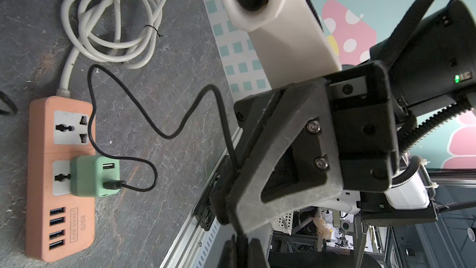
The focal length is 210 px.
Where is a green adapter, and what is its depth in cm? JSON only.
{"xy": [95, 169], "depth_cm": 20.6}
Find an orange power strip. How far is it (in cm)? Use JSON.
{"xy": [59, 214], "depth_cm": 21.1}
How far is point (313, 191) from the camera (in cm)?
11.6
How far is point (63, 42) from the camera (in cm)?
25.0
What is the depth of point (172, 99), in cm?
41.9
